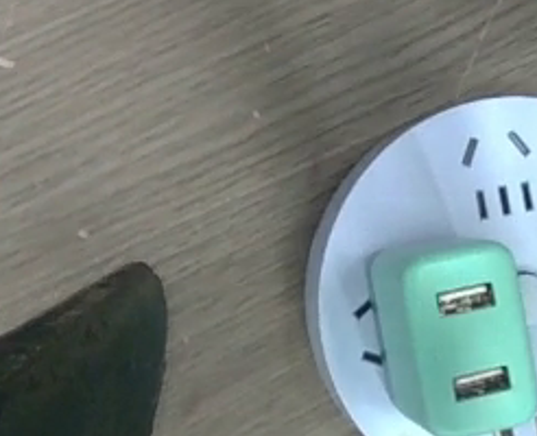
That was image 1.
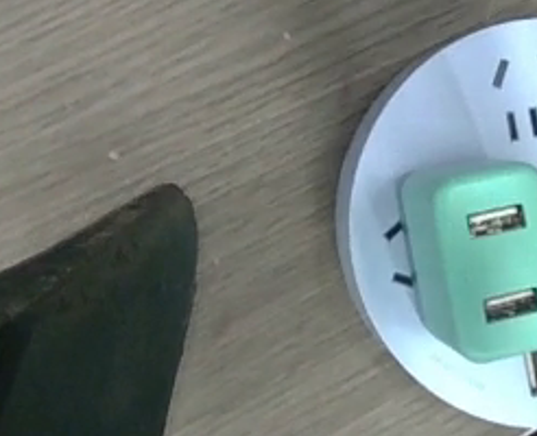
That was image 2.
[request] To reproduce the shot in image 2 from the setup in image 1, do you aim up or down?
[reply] Down
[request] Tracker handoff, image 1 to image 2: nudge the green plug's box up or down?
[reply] Up
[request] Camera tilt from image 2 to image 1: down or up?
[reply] Up
